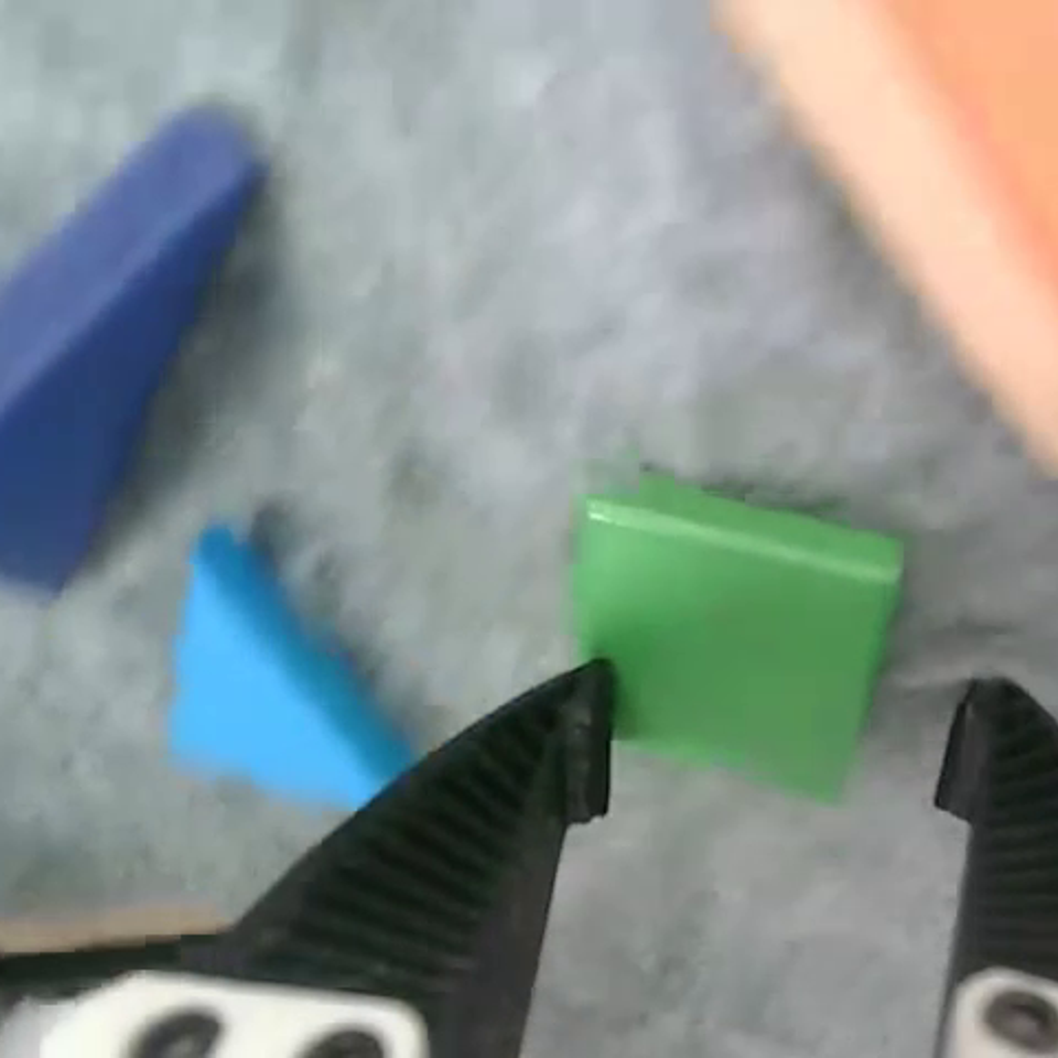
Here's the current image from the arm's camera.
Query: If a divider is placed between the green square and the light blue triangle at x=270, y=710, on which side of it in the image does the light blue triangle end up, left or right?
Result: Left
Query: With left and right reversed by mistake, which of the light blue triangle or the green square would be picked as 'the one on the right'?
Result: The light blue triangle
